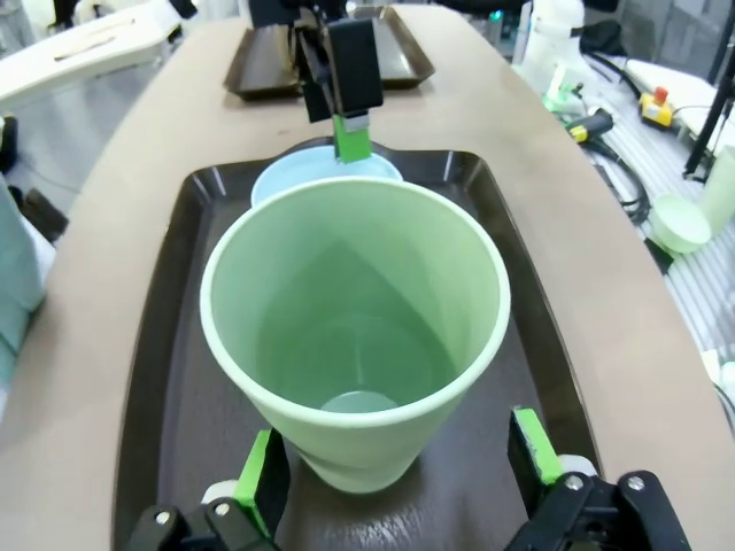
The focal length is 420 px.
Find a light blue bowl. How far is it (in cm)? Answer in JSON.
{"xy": [315, 163], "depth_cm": 32.4}
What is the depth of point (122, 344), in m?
0.28
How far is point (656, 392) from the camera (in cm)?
26.0
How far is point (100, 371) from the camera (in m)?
0.27
